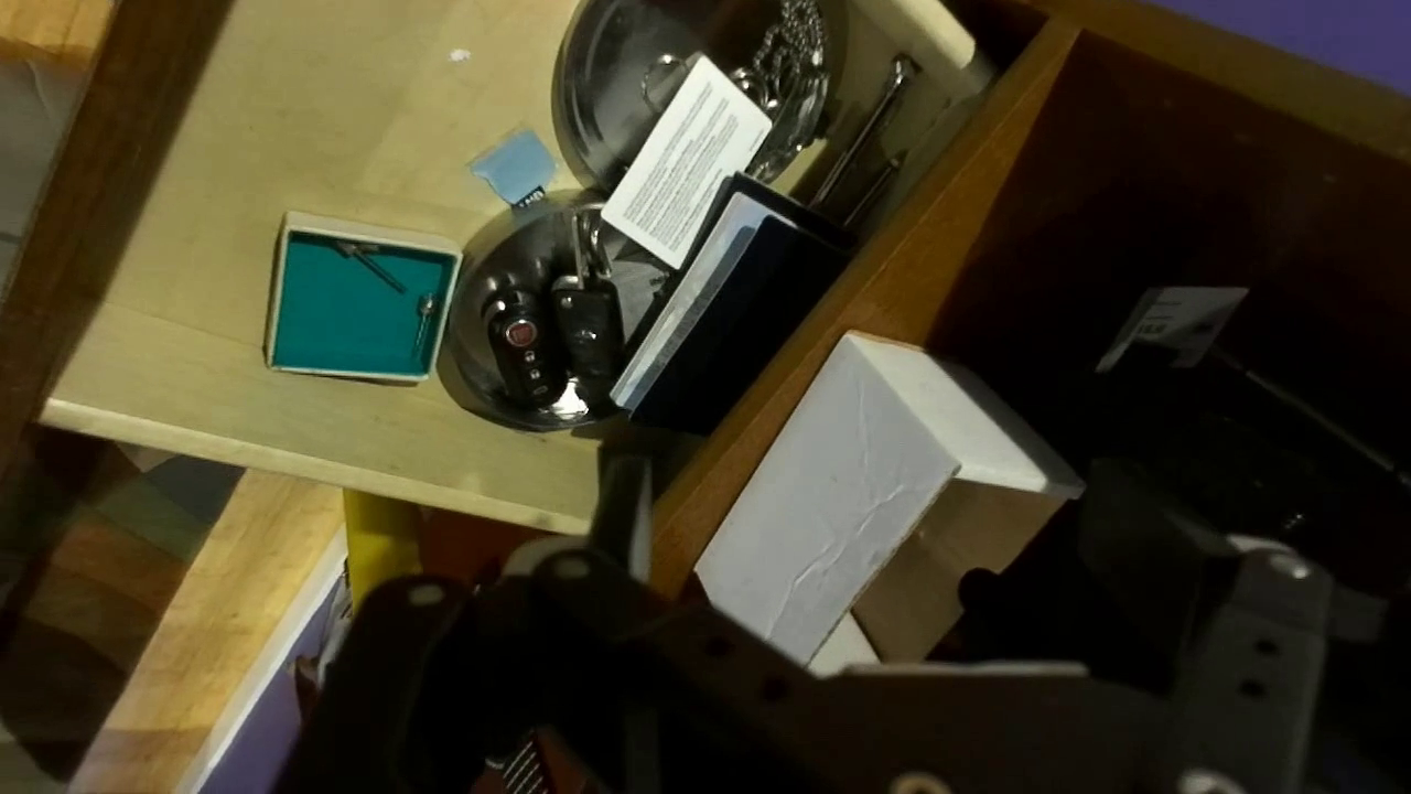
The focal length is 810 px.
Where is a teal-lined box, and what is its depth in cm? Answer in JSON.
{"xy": [353, 298], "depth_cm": 36.5}
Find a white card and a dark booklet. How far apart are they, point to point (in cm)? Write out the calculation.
White card: pixel (688, 161), depth ≈ 37.8 cm
Dark booklet: pixel (733, 304), depth ≈ 39.6 cm
Gap in the image plane ≈ 6.8 cm
Depth gap = 39.6 - 37.8 = 1.8 cm
Straight-line distance = sqrt(gap in the image plane^2 + depth gap^2) = sqrt(6.8^2 + 1.8^2) = 7.0 cm
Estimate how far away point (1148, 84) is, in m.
0.286
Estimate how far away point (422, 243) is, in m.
0.358
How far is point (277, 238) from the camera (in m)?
0.341
